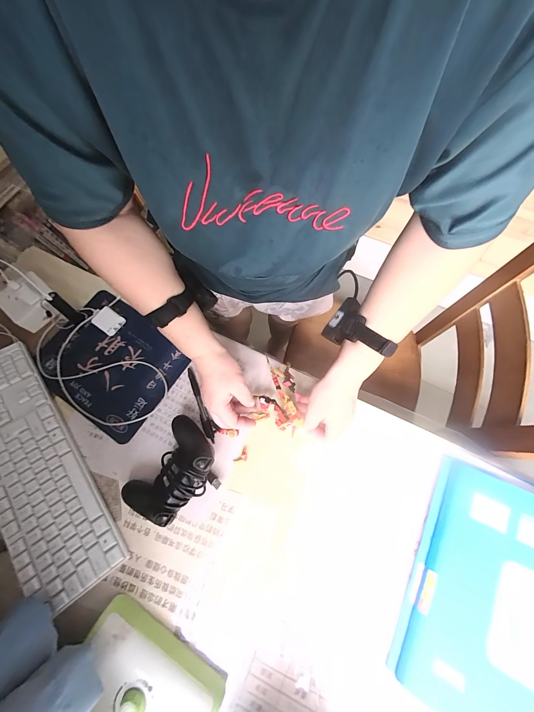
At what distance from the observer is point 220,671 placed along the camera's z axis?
1.215 feet

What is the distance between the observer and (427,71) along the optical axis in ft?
0.470

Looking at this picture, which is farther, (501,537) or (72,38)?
(501,537)

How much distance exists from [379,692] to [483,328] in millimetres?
665

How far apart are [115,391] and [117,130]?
0.416 meters

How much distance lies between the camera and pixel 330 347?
865 mm

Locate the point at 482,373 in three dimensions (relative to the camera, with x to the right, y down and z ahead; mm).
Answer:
(464, 39, 589)

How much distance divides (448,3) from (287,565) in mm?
571

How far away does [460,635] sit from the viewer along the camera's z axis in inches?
14.12

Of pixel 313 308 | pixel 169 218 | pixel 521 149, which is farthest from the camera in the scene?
pixel 313 308

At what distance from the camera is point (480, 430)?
0.533 m

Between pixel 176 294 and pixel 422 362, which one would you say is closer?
pixel 176 294

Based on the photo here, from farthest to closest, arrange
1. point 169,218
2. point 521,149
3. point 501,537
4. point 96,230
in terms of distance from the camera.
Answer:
point 501,537
point 96,230
point 169,218
point 521,149

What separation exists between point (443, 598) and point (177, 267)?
59.1cm

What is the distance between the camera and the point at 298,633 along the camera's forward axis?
1.296 feet

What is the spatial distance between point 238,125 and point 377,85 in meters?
0.085

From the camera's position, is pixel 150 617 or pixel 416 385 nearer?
pixel 150 617

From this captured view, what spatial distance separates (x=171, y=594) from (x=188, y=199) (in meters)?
0.519

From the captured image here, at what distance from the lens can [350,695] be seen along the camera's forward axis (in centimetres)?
36.6

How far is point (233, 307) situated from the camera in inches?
25.66

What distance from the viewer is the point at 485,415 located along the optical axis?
534 millimetres

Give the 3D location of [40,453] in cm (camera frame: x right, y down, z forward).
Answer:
(-36.3, 15.7, 43.7)

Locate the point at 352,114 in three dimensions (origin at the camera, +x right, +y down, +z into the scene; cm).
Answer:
(5.3, -14.8, 16.7)
